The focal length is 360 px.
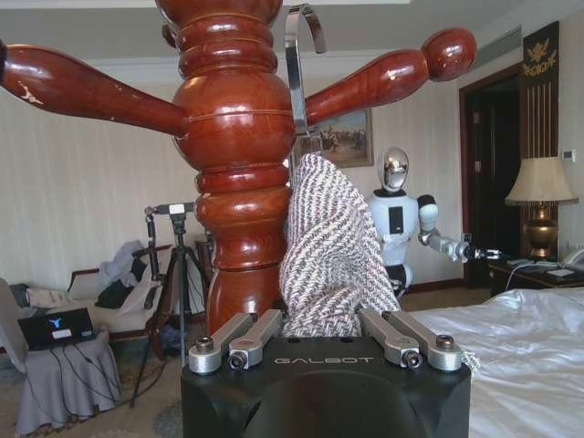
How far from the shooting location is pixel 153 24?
2.577m

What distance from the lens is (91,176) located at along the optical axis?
130.13 inches

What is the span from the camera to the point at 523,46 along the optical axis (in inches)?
110.34

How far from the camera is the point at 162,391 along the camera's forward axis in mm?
2389

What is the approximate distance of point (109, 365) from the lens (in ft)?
7.507

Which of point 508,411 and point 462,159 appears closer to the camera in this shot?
point 508,411

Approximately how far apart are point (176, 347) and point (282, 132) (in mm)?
3086

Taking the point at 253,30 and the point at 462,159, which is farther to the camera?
the point at 462,159

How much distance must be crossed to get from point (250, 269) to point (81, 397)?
249.7cm

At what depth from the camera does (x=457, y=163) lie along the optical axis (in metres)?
3.816

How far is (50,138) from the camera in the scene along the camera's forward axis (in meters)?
3.221

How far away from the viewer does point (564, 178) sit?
2422 mm

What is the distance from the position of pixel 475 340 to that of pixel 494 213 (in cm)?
268.3

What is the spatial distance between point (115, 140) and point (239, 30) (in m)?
3.530

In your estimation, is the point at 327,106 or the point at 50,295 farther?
the point at 50,295

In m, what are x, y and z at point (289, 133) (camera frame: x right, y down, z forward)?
(-0.003, -0.061, 0.244)

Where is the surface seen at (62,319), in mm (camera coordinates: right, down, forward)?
(-1387, 574, 2141)
